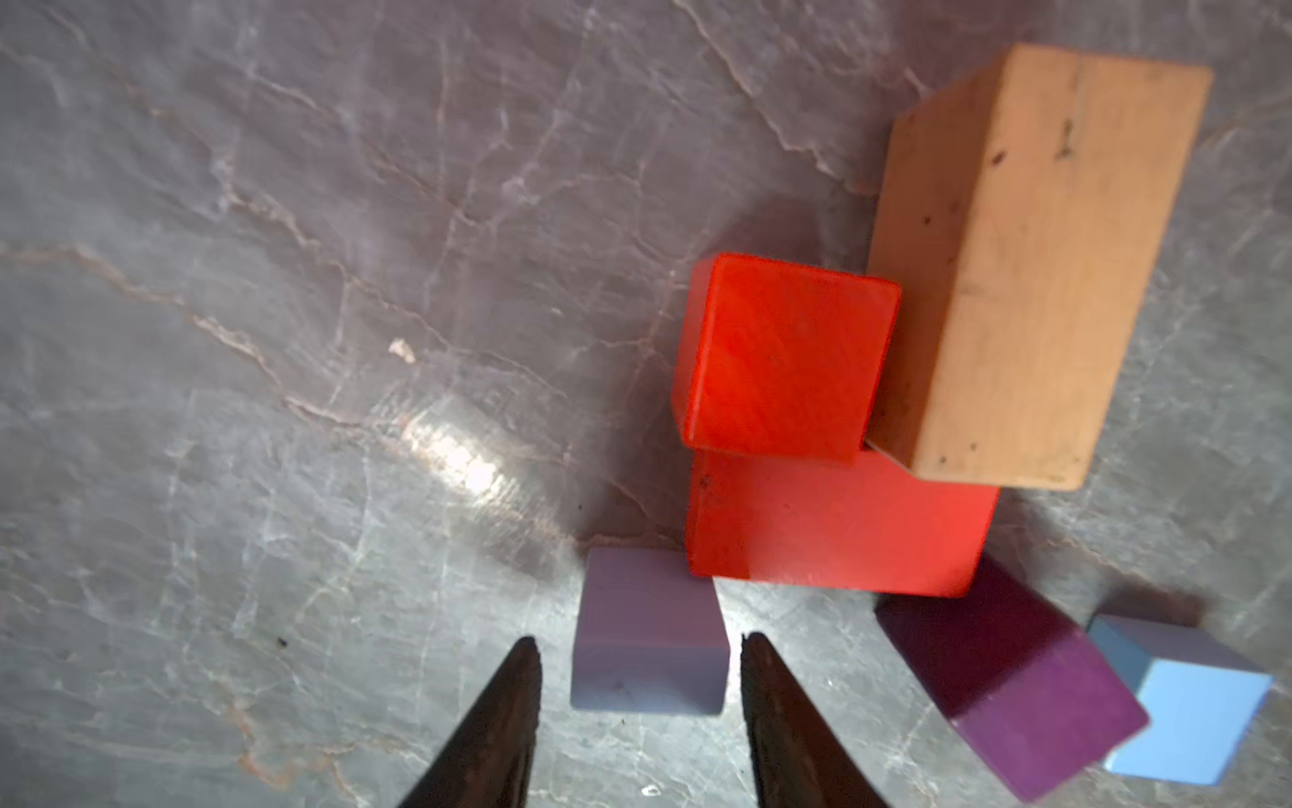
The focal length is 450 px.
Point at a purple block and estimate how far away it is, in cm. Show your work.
Location: (1020, 683)
Opposite edges: (946, 717), (1069, 620)
Apparent size = √((1069 − 946)² + (717 − 620)²) = 157 px
Real size ≈ 2.8 cm
Depth = focal length × real size ÷ apparent size = 450 × 2.8 ÷ 157 = 8.0 cm
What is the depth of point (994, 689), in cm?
8.5
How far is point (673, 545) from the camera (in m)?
0.108
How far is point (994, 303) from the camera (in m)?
0.068
